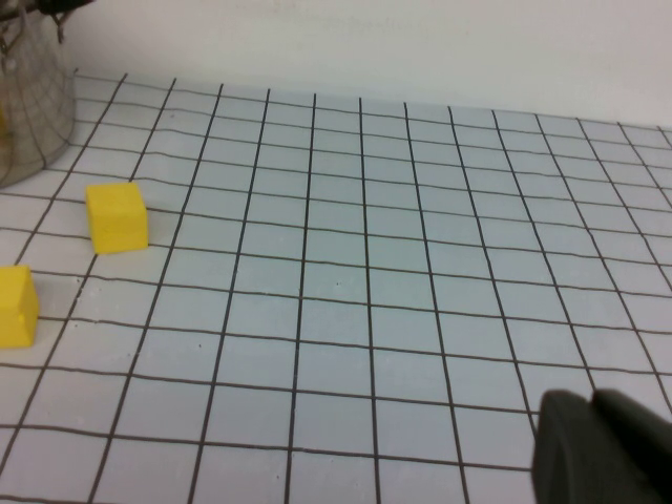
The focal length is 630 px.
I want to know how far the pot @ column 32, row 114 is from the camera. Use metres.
0.529 m.

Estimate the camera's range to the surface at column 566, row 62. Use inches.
28.6 in.

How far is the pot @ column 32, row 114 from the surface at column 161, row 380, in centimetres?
27.7 cm.

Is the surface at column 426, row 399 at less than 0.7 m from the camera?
Yes.

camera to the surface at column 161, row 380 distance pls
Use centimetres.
39.4 cm.

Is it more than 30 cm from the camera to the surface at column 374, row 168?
Yes.

